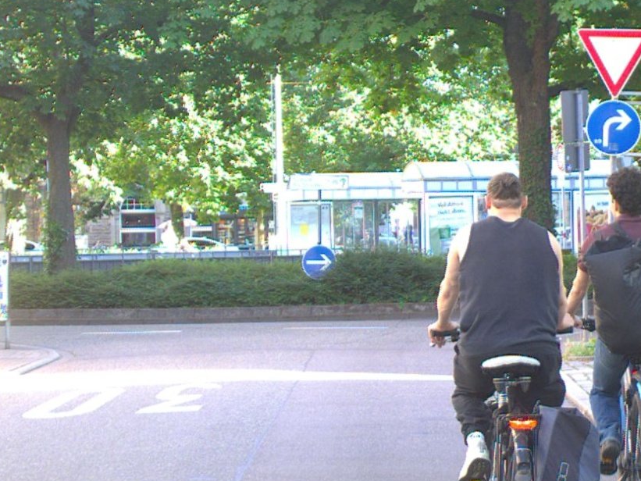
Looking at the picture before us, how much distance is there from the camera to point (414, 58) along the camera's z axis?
162ft

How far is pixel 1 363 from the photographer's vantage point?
28.1 m

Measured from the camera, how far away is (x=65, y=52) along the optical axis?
51.2m

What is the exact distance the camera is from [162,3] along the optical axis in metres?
46.9

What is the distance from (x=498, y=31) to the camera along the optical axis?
46.6 metres

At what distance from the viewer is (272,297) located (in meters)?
45.7
